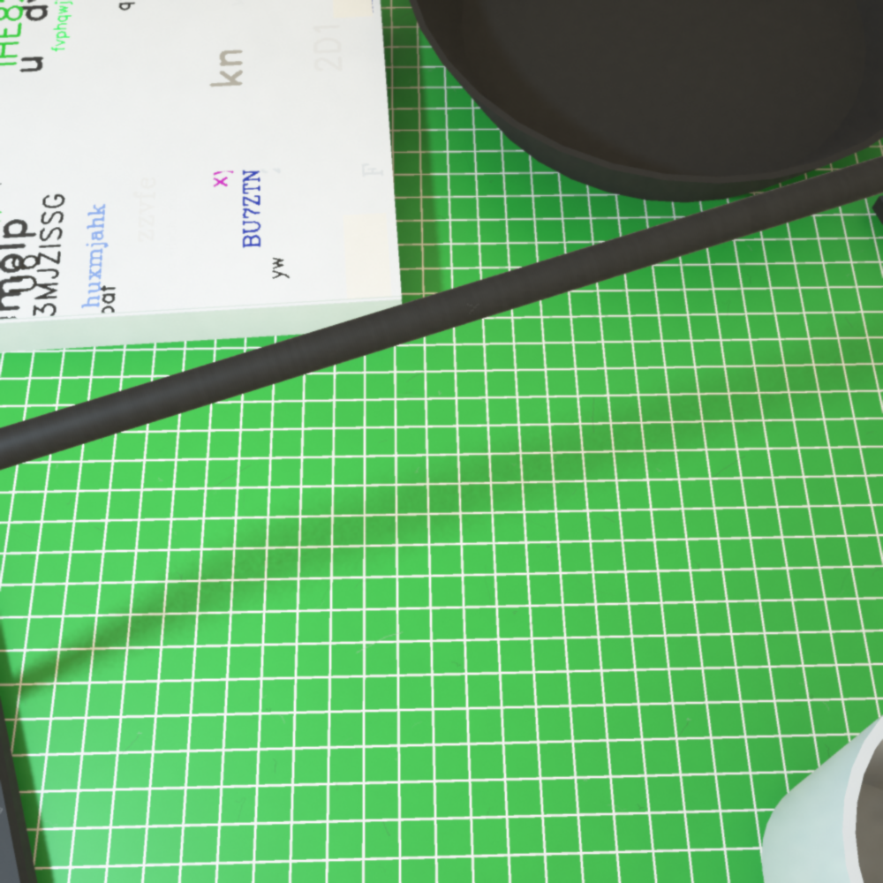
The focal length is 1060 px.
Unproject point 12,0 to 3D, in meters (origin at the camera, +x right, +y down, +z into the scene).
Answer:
(-0.187, -0.193, 0.461)

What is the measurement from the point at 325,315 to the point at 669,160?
16.7 cm

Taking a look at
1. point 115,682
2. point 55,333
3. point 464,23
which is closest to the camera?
point 115,682

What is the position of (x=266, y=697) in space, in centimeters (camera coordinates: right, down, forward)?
(-6.1, 8.9, 36.7)

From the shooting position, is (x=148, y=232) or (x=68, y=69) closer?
(x=148, y=232)

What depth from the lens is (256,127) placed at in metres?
0.436

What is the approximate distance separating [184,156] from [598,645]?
25.3 centimetres

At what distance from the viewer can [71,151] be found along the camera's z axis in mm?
430

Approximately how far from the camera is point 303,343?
22.1 centimetres

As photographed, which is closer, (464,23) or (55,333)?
(55,333)

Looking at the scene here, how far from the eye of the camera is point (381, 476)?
400 mm

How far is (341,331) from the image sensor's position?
0.223 m

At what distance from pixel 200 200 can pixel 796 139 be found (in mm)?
257

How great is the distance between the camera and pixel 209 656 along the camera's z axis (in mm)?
372

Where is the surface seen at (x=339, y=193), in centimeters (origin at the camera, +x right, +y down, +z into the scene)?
(-4.1, -9.9, 42.3)

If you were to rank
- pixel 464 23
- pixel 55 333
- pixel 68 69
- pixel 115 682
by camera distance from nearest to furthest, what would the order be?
1. pixel 115 682
2. pixel 55 333
3. pixel 68 69
4. pixel 464 23

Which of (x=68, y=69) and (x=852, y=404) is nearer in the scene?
(x=852, y=404)

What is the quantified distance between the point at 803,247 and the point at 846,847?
0.887 feet

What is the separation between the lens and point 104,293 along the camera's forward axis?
40.3 cm

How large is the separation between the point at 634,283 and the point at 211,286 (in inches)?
6.72

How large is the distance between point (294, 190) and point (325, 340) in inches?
8.66

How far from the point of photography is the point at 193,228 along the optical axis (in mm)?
416

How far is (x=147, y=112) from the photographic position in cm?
43.8
